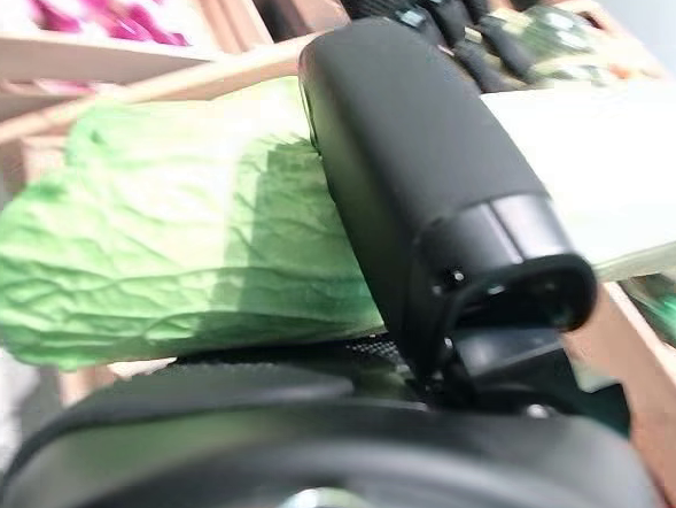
How much distance separates the camera from the spot at (296, 254)? I need it in cm. Answer in JSON.
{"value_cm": 8.0}
Depth reading at the spot at (261, 223)? I need it in cm. Answer in JSON.
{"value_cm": 8.0}
How far does the spot at (235, 292) lie from the point of view of this shot? I need it in cm. Answer in JSON.
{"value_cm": 8.0}
Estimate how far from the lens the spot at (277, 236) is. I need it in cm. Answer in JSON.
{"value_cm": 8.0}
From where this photo was taken, how far away is the spot at (285, 277)? I need it in cm. Answer in JSON.
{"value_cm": 8.0}
21 centimetres — is the spot at (637, 213) closer than that to the camera? Answer in JSON.
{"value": true}
Quick check: how far is the spot at (285, 277) from the spot at (637, 213)? I need it in cm. Answer in JSON.
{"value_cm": 8.9}
